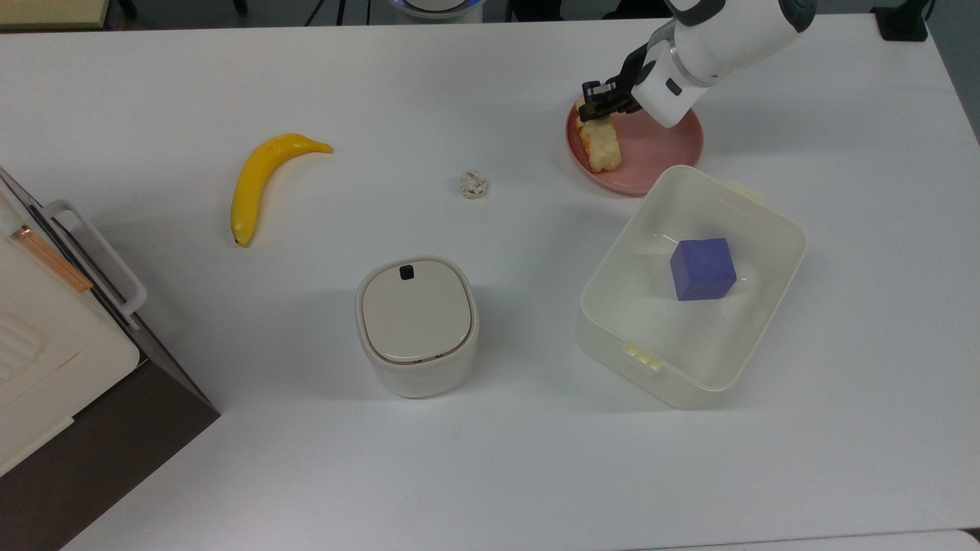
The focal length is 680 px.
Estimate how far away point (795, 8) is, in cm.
65.4
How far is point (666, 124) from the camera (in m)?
0.780
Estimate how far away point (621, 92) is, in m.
0.856
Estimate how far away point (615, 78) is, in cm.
85.3
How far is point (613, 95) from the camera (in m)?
0.865
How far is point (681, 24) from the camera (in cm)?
74.2
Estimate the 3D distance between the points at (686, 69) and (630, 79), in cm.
8.9
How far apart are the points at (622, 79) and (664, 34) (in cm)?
8.6
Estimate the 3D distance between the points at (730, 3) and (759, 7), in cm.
3.2
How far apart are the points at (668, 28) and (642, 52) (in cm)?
5.3
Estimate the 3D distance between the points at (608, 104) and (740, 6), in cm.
25.6
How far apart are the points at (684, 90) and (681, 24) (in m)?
0.071
